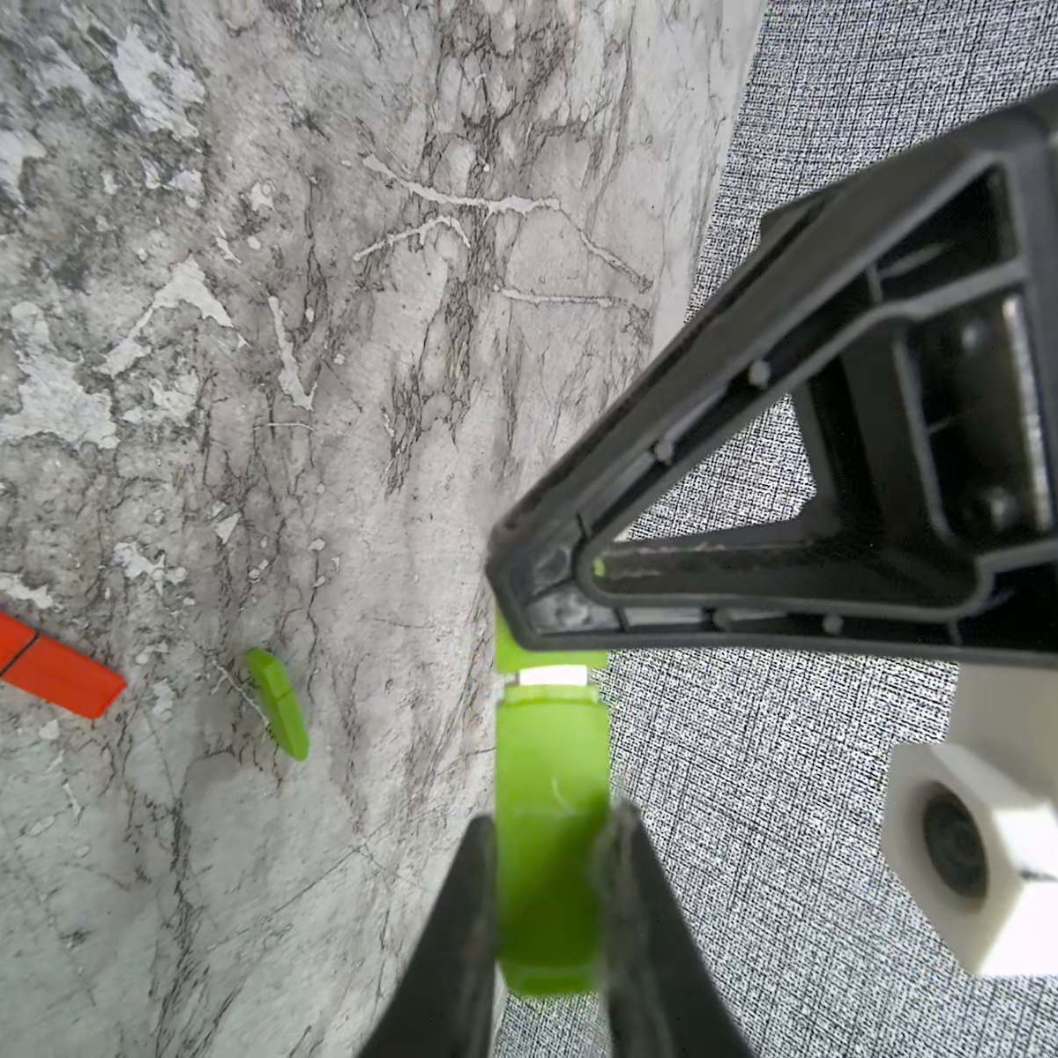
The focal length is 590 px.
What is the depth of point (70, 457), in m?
0.211
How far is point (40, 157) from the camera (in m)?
0.186
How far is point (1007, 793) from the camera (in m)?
0.107
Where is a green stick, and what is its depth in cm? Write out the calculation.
Pixel: (550, 760)
Endpoints: (495, 810), (608, 811)
Apparent span = √((608 − 495)² + (811 − 810)²) = 113 px
Real span ≈ 1.7 cm
Depth = focal length × real span / apparent span = 590 × 1.7 / 113 = 8.9 cm
